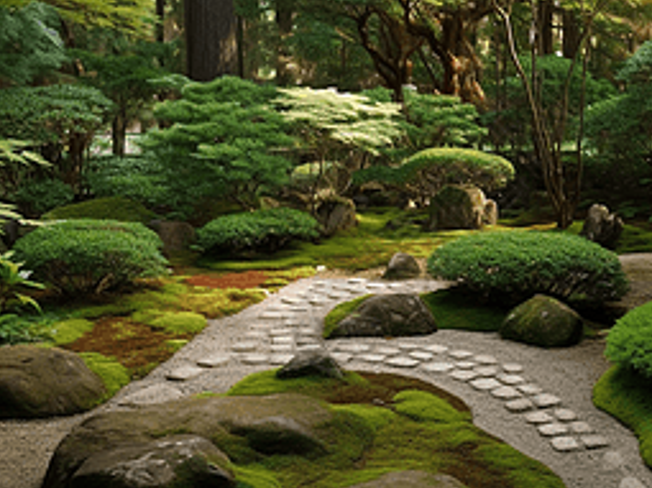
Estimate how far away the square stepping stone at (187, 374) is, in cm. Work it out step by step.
Opposite edges: (165, 378), (203, 368)
Real span ≈ 30.7 cm
Span in pixels = √((203 − 165)² + (378 − 368)²) = 39 px
Focal length ≈ 810 px
Distance = focal length × real span / span in pixels = 810 × 30.7 / 39 = 637.6 cm
